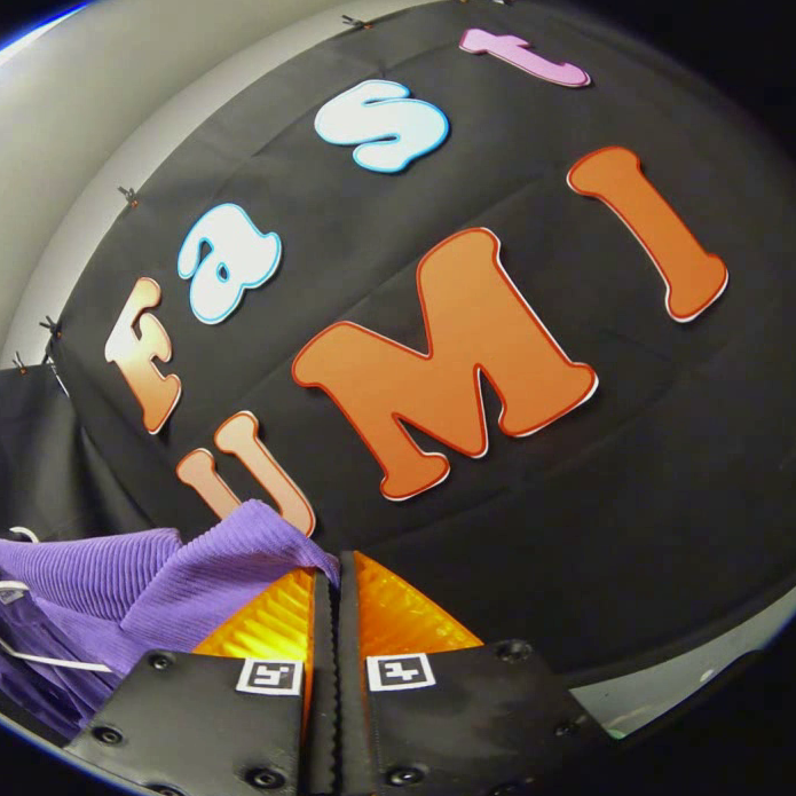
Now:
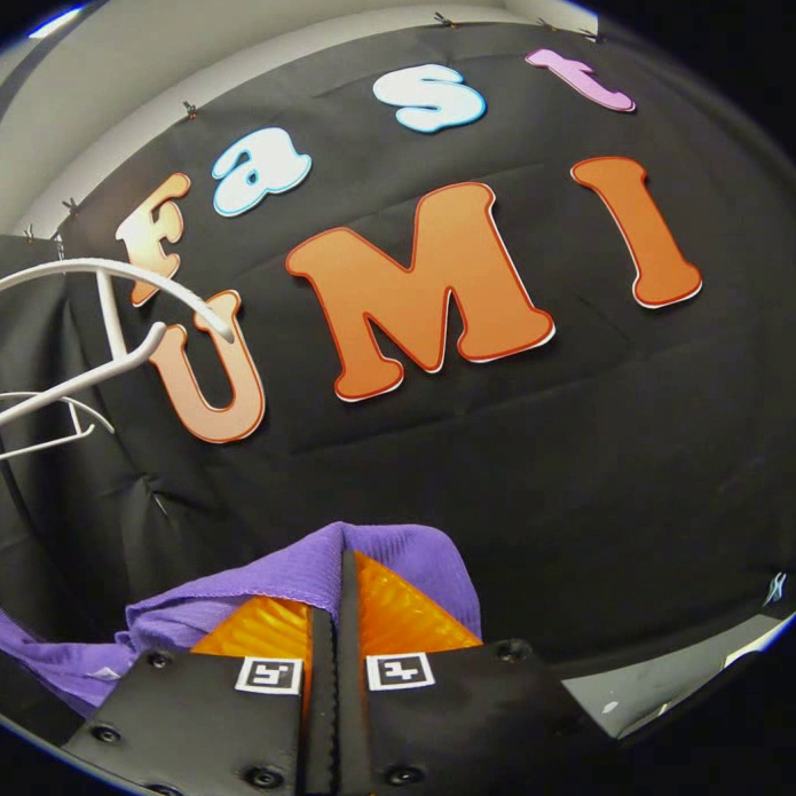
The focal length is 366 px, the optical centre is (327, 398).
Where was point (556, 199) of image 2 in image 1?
[563, 224]
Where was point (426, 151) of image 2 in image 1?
[403, 198]
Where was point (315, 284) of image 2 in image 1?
[330, 392]
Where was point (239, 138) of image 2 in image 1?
[193, 223]
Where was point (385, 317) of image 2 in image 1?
[415, 413]
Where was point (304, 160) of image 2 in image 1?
[271, 241]
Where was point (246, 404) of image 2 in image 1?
[295, 515]
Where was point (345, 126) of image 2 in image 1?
[302, 185]
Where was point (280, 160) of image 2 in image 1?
[245, 246]
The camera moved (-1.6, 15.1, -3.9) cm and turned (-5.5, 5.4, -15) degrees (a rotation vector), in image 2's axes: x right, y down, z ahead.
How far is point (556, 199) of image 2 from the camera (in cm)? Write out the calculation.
Match in image 1: (563, 224)
Lens distortion: too large to triangulate
Depth by eye ~ 45.1 cm
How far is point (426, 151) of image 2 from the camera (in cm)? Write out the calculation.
Match in image 1: (403, 198)
Lens distortion: too large to triangulate
Depth by eye ~ 51.6 cm
